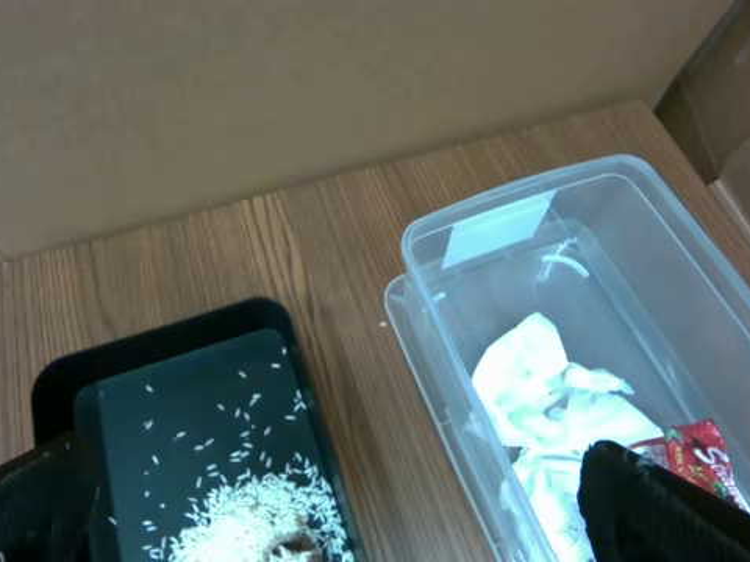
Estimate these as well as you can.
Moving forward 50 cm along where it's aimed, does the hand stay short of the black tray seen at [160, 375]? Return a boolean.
false
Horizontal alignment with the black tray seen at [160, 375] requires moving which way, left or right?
left
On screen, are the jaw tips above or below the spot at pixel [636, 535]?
above
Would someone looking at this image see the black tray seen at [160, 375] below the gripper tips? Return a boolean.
false
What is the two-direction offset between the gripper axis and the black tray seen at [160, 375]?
left 14.2 cm, then down 16.7 cm
